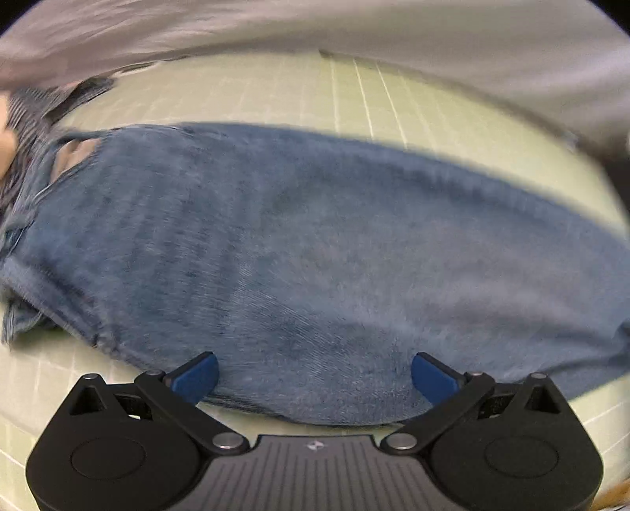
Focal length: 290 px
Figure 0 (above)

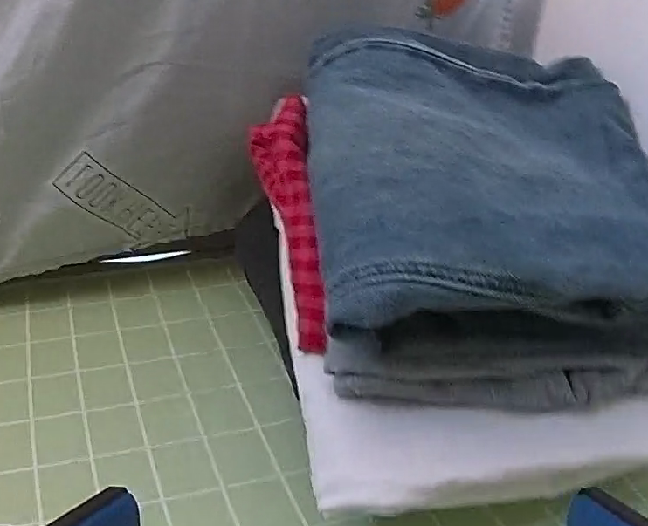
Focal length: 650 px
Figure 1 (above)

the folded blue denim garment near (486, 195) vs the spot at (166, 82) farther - The spot at (166, 82)
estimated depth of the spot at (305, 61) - 49 cm
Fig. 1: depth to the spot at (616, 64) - 44 cm
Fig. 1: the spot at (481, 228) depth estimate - 30 cm
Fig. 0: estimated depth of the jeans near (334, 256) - 18 cm
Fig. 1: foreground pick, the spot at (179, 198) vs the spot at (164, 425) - The spot at (164, 425)
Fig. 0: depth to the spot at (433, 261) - 19 cm
